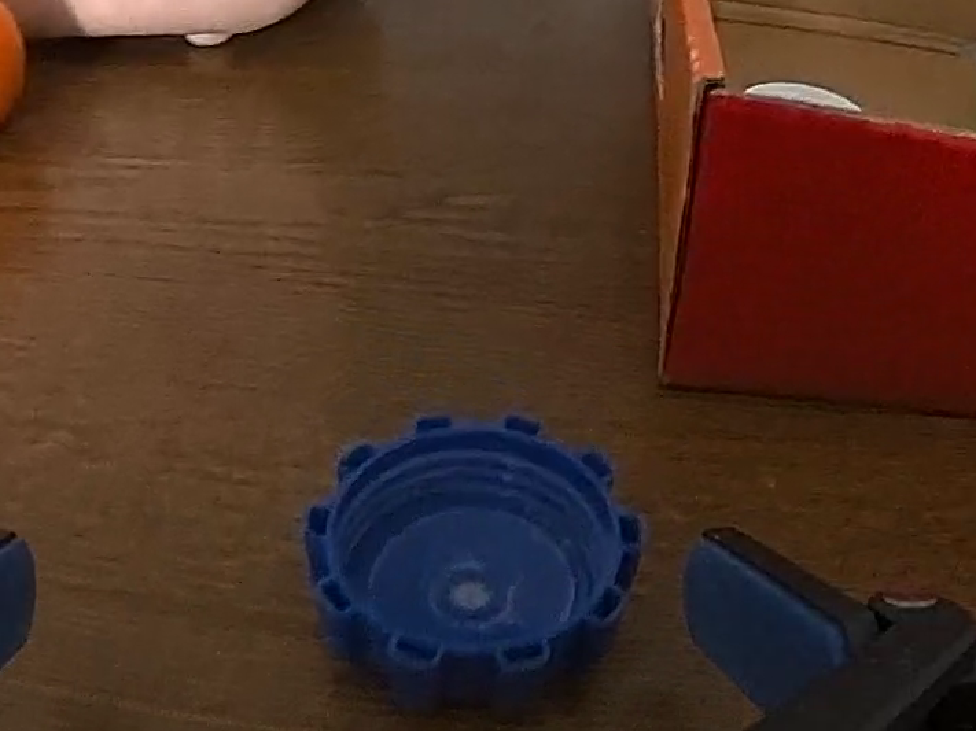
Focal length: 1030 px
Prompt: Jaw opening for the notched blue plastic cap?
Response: To fit around the notched blue plastic cap, the fingers should spread 0.05 m.

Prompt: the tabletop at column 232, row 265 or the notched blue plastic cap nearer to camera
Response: The tabletop and the notched blue plastic cap differ in depth, and the closer of them is the notched blue plastic cap.

